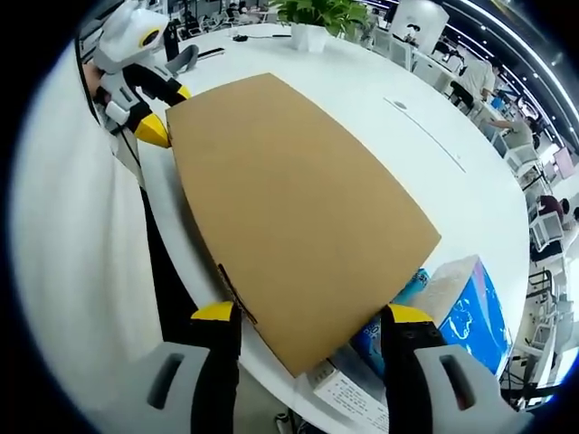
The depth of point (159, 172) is 226 mm.
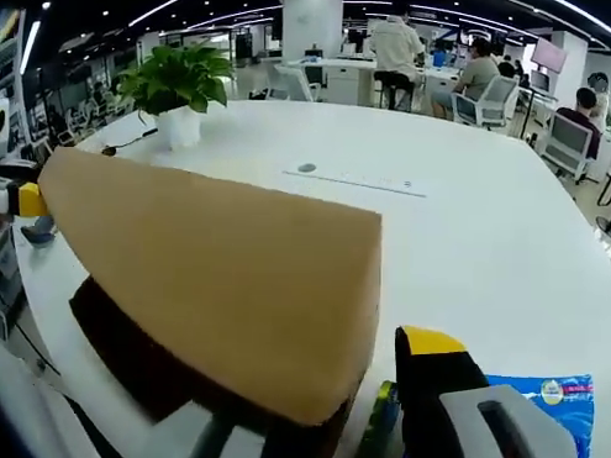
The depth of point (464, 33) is 2003 mm.
